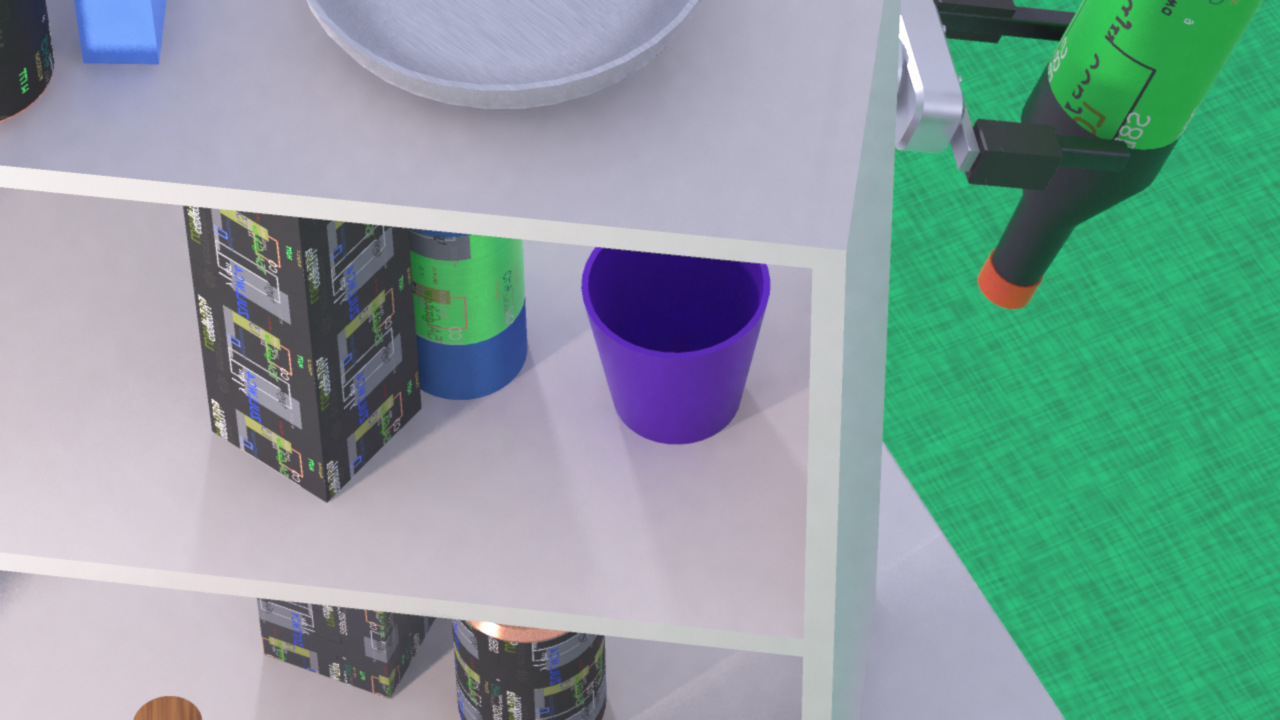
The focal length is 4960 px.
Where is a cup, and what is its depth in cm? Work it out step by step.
Location: (674, 337)
Opposite edges: (595, 341), (752, 357)
Size in the image = √((752 − 595)² + (357 − 341)²) = 158 px
Actual size ≈ 7.0 cm
Depth = focal length × actual size / size in the image = 4960 × 7.0 / 158 = 219.7 cm
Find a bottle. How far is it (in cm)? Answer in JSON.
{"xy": [1111, 96], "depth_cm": 244.1}
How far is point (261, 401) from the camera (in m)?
2.192
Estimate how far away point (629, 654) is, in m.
2.490
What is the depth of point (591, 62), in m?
2.015
